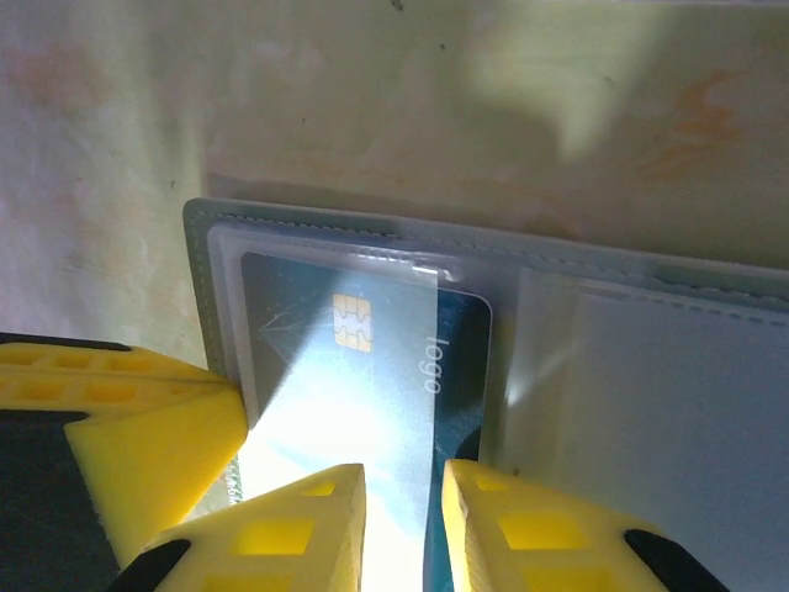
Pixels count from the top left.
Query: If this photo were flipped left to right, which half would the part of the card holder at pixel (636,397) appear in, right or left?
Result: left
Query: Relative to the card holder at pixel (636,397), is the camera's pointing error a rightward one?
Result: no
